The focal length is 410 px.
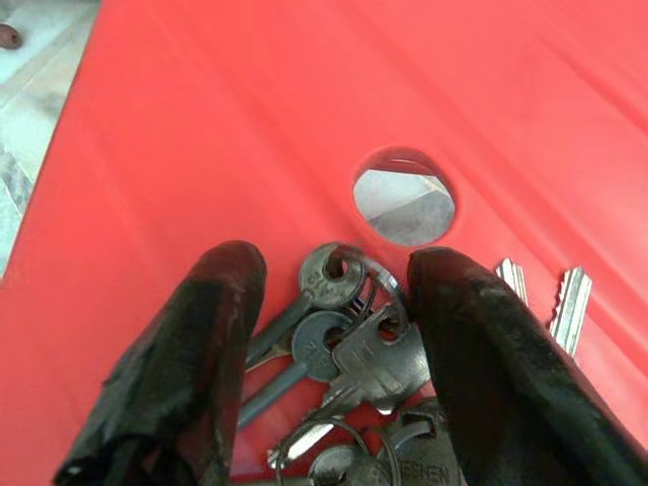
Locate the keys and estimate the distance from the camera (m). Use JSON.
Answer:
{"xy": [349, 345], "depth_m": 0.099}

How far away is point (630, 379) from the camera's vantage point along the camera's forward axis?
9.9 cm

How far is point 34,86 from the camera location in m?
0.76

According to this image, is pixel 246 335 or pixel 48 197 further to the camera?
pixel 48 197

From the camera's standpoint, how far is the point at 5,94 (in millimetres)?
765

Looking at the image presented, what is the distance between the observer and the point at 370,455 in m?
0.10

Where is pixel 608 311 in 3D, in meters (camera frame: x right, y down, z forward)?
(0.073, 0.018, 0.103)

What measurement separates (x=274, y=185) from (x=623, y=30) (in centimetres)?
11.8

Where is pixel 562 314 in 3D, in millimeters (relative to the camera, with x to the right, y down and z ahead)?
(62, 19, 103)

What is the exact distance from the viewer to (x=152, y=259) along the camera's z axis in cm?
12.2

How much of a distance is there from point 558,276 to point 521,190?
0.084ft

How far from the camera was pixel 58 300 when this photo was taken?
121 millimetres

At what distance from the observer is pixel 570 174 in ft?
0.37

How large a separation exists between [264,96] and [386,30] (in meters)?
0.05

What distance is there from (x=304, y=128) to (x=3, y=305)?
0.350ft

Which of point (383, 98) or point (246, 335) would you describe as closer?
point (246, 335)

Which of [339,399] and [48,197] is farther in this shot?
[48,197]

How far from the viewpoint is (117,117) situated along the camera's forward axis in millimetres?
140
